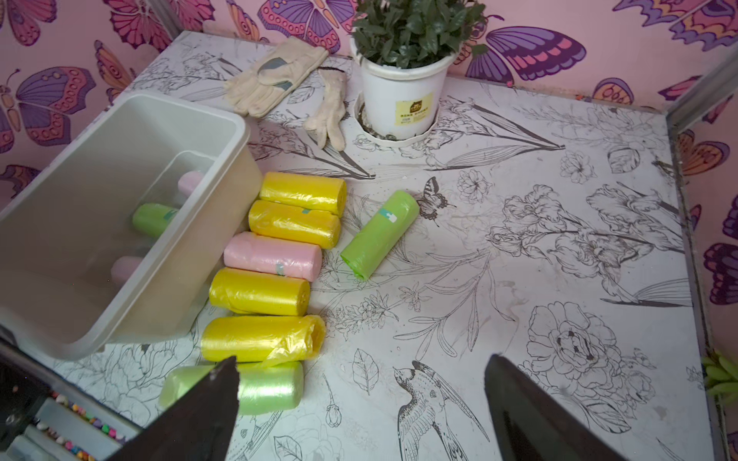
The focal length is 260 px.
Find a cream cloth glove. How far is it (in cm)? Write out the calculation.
Pixel: (257, 88)
Endpoints: (233, 106), (319, 47)
Apparent size = √((319 − 233)² + (106 − 47)²) = 104 px
Real size ≈ 23.3 cm
Depth = focal length × real size ÷ apparent size = 260 × 23.3 ÷ 104 = 58.2 cm
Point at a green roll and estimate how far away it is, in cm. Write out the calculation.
Pixel: (373, 244)
Endpoints: (351, 269), (412, 197)
Apparent size = √((412 − 351)² + (269 − 197)²) = 94 px
Real size ≈ 13.3 cm
Depth = focal length × real size ÷ apparent size = 260 × 13.3 ÷ 94 = 36.8 cm
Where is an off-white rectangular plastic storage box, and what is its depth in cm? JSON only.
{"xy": [67, 231], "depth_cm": 34.4}
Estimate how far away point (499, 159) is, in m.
0.453
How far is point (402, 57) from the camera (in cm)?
34.7
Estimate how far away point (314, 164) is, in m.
0.481
